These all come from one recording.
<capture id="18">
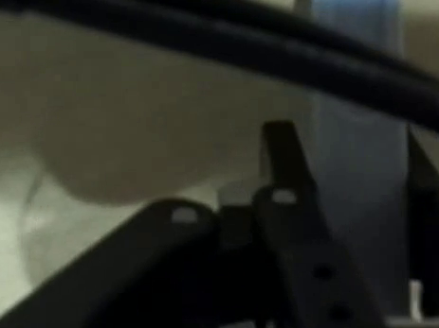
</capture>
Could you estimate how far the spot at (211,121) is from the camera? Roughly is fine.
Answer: approximately 0.18 m
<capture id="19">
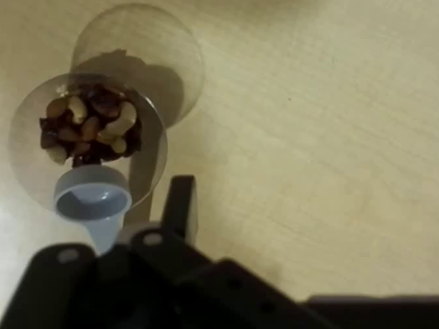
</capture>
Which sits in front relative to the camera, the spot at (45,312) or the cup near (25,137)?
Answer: the spot at (45,312)
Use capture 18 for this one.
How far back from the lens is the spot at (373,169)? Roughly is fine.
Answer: approximately 0.14 m
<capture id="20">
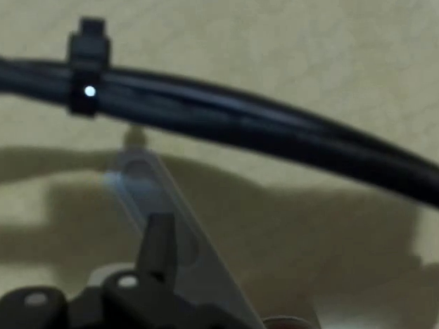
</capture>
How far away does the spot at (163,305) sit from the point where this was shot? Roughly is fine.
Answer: approximately 0.10 m
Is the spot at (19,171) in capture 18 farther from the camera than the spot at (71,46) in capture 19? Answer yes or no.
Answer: no
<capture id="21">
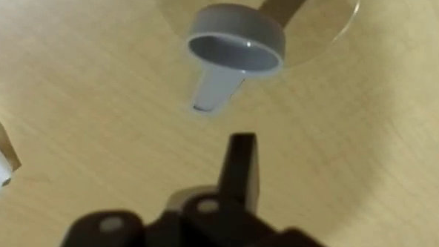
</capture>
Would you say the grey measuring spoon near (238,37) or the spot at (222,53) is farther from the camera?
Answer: the spot at (222,53)
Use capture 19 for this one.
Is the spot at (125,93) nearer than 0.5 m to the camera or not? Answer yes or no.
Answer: yes
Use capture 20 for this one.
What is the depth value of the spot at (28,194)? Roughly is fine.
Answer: approximately 0.18 m
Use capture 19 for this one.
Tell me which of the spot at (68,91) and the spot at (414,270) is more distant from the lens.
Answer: the spot at (414,270)
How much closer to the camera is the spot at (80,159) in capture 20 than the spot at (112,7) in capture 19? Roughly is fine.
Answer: 0.14 m
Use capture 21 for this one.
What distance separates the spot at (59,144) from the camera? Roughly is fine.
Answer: approximately 0.38 m
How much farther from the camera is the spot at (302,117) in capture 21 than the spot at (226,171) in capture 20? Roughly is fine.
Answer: 0.17 m
